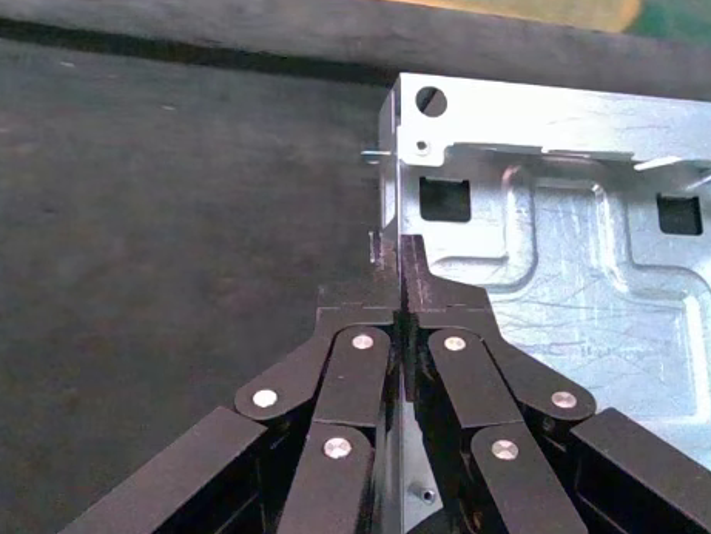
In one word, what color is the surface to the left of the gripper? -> Gray
What depth does the camera see the point at (48, 394) at? -> About 15.1 centimetres
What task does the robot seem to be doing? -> It seems to be gripping a metal part by its edge, perhaps to pick it up or move it.
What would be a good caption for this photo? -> A black robotic gripper closes on the edge of a silver sheet-metal part.
Looking at this photo, what's the depth of the point at (238, 19)? -> About 17.3 centimetres
how far apart the point at (48, 394) and the metal plate at (622, 284) -> About 14.1 centimetres
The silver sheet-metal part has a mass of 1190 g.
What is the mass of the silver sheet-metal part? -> The silver sheet-metal part has a mass of 1190 g.
